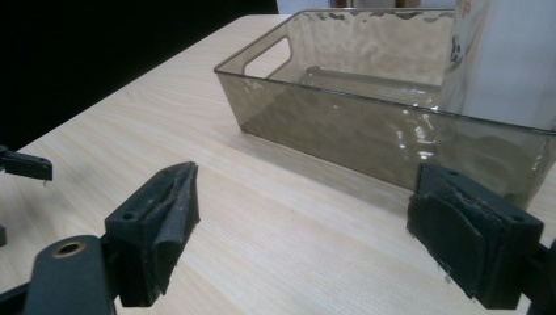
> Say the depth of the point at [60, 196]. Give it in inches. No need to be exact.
~13 in
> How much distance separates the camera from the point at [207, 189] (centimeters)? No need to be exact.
~27 cm
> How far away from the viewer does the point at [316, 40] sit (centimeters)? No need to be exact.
~36 cm
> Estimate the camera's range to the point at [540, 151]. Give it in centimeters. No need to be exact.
~14 cm
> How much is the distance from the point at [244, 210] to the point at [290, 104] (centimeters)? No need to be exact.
~10 cm
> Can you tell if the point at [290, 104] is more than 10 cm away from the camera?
Yes
